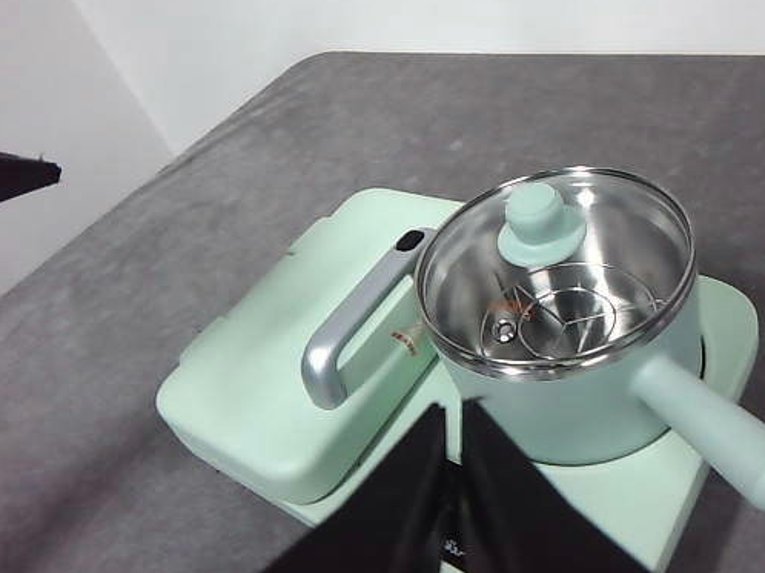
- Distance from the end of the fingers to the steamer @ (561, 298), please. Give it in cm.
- ~27.2 centimetres
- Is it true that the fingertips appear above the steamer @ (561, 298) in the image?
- no
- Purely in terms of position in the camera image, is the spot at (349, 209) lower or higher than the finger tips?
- higher
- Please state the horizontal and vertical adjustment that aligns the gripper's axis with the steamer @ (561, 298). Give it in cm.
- right: 6.2 centimetres / down: 8.9 centimetres
